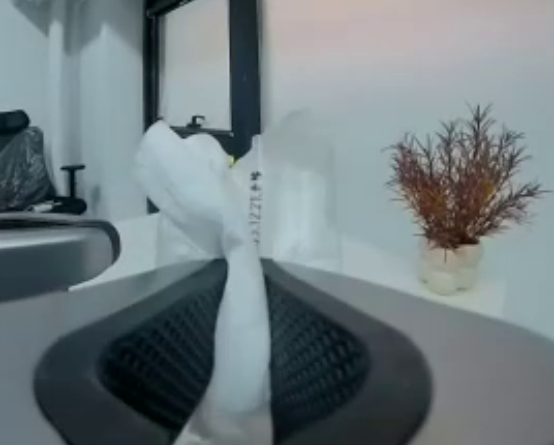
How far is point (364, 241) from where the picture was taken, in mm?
About 1139 mm.
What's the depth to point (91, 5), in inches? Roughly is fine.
About 63 in.
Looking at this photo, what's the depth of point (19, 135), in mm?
About 1826 mm.
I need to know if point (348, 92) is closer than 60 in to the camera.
Yep.
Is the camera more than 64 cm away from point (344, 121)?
Yep.
